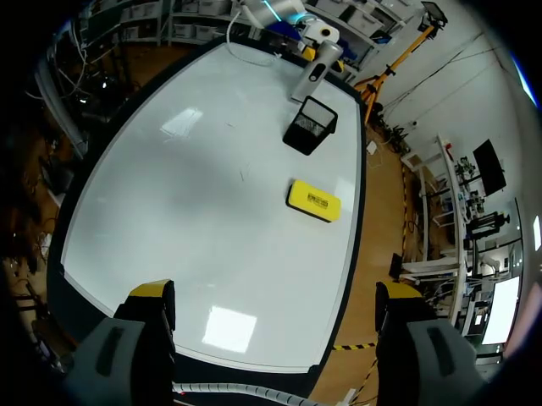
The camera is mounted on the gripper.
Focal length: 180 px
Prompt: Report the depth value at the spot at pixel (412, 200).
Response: 1869 millimeters.

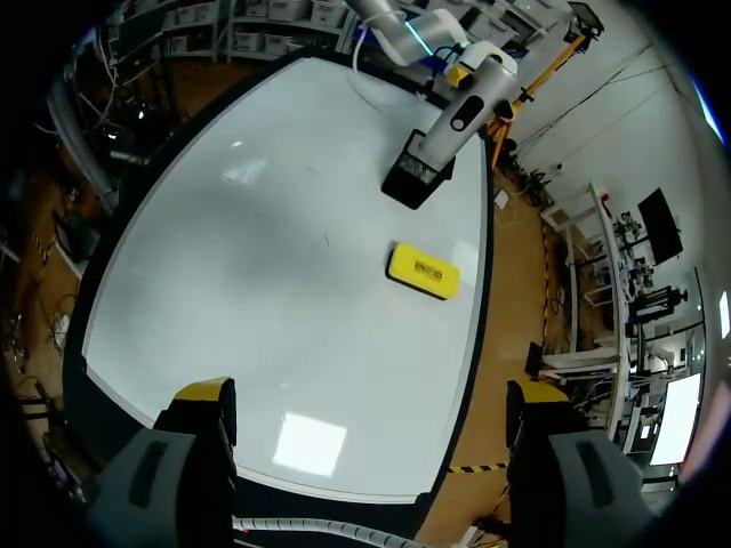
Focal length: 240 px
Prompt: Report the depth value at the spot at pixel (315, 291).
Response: 301 millimeters.

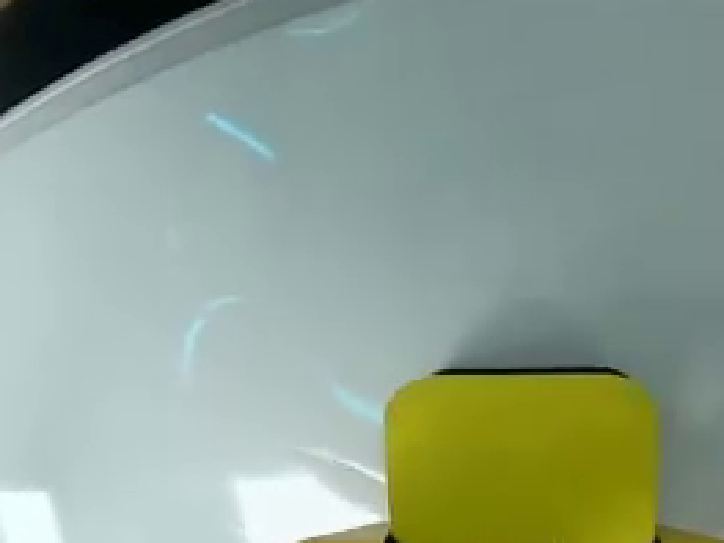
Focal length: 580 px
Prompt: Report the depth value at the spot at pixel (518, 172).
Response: 125 millimeters.

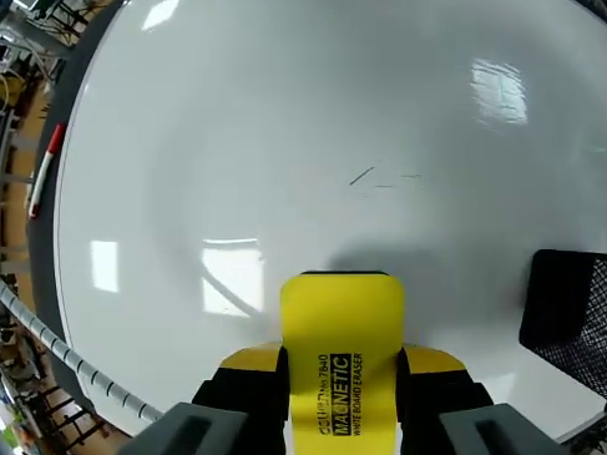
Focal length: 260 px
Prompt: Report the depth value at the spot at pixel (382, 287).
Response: 90 millimeters.

